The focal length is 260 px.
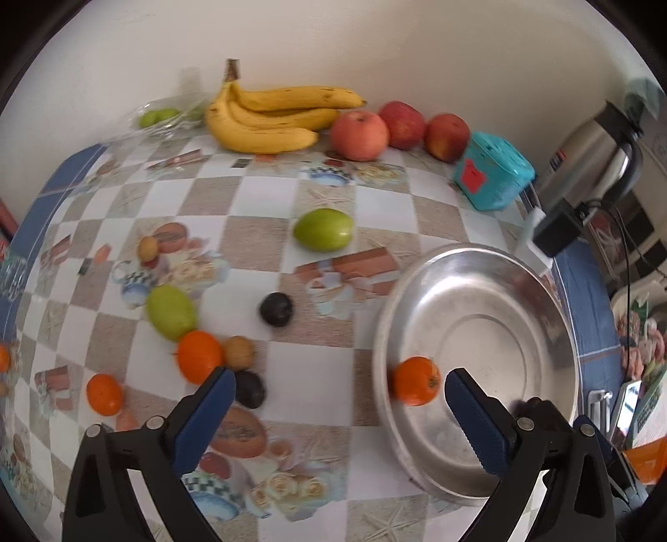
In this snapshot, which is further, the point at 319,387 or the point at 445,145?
the point at 445,145

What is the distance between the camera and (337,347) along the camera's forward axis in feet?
0.65

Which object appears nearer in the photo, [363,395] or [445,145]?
[363,395]

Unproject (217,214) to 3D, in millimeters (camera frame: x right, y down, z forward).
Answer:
(-126, -83, 238)

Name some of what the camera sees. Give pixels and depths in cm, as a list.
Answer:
- small brown fruit (239, 352): 16.3 cm
- turquoise toy box (492, 176): 24.0 cm
- green fruit (323, 229): 20.5 cm
- tabletop (258, 234): 23.3 cm

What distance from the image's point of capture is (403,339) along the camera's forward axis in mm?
199

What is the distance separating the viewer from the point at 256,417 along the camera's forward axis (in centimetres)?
16.6

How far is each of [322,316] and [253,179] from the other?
0.586 feet

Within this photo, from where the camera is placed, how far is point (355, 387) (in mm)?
184

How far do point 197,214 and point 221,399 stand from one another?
0.22m

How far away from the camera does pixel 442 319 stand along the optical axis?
0.21 metres

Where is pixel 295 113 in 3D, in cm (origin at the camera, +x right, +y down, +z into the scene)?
(-6.0, -25.6, 29.5)

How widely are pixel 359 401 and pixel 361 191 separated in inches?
8.49

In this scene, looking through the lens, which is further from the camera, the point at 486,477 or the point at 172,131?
the point at 172,131

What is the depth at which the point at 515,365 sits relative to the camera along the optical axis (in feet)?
0.67

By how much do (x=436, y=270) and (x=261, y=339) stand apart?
15.7cm

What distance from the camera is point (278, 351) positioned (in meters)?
0.19

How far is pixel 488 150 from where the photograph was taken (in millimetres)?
227
